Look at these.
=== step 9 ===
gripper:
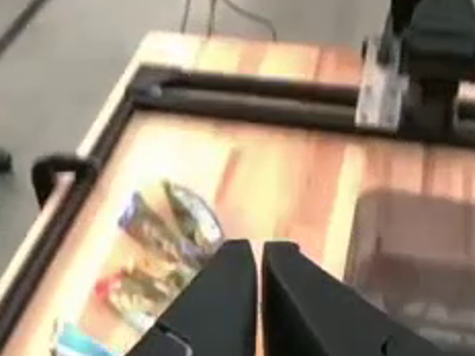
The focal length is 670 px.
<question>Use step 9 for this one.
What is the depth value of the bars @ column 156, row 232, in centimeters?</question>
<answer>68.4 cm</answer>
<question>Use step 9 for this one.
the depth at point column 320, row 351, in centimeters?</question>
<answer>7.1 cm</answer>
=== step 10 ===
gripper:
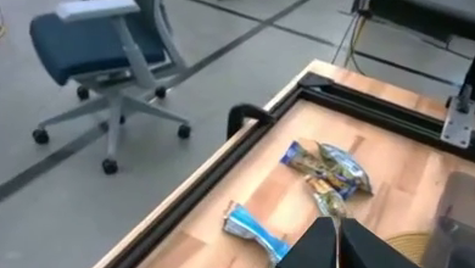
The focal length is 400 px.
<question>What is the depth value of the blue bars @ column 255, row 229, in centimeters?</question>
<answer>48.8 cm</answer>
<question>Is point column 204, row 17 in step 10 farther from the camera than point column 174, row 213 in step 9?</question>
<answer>yep</answer>
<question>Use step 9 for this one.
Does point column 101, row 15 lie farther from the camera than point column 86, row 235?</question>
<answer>yep</answer>
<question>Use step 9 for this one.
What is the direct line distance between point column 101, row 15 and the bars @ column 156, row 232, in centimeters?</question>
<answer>213.2 cm</answer>
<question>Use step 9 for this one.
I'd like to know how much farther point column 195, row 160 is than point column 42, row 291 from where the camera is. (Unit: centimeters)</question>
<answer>12.9 cm</answer>
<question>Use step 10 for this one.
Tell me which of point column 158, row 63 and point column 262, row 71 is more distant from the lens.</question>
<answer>point column 262, row 71</answer>
